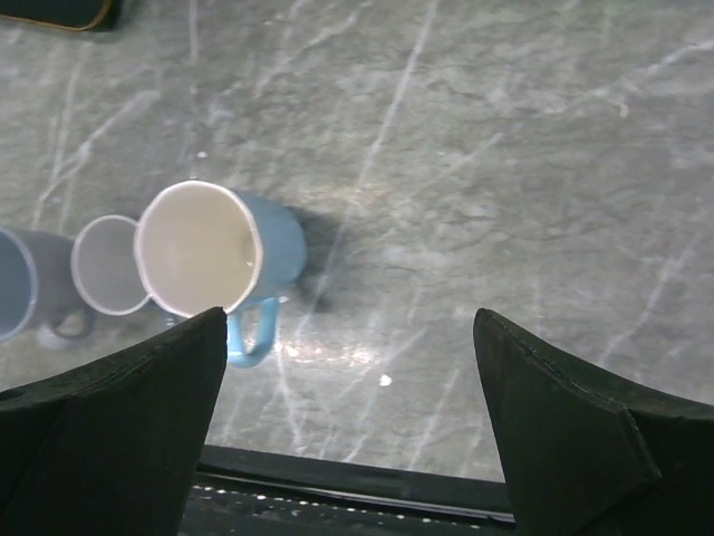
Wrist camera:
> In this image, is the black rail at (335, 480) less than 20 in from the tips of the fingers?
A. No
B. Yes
B. Yes
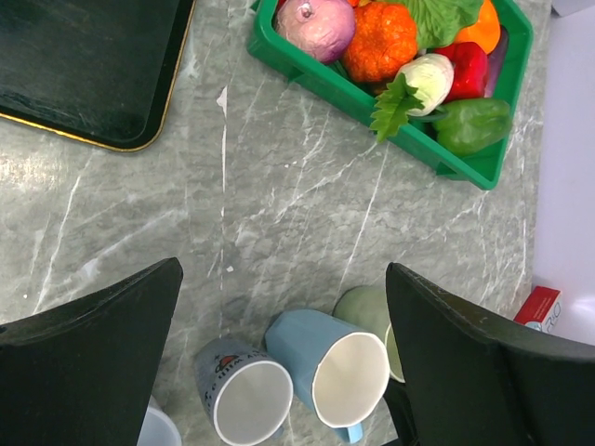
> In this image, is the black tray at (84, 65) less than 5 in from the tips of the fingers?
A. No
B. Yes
A. No
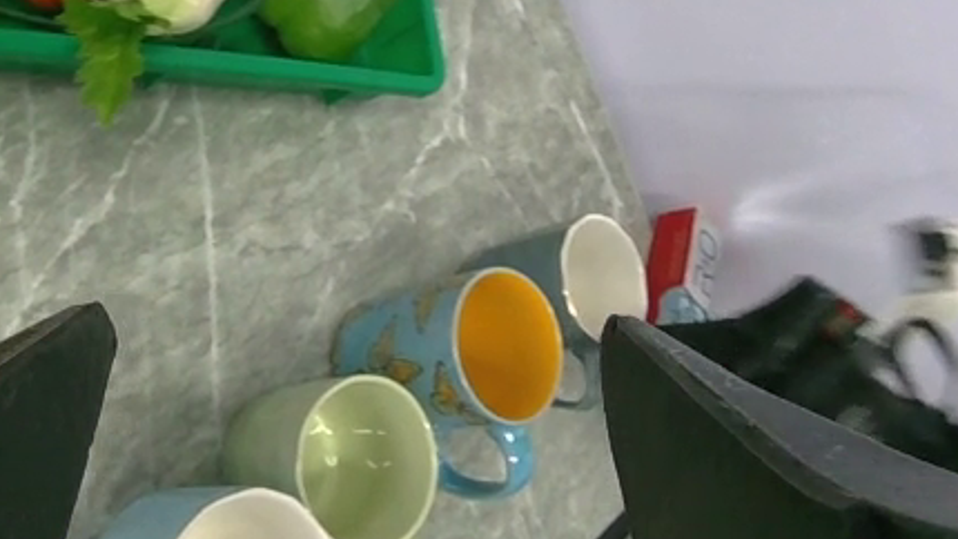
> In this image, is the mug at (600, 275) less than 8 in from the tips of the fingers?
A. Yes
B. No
B. No
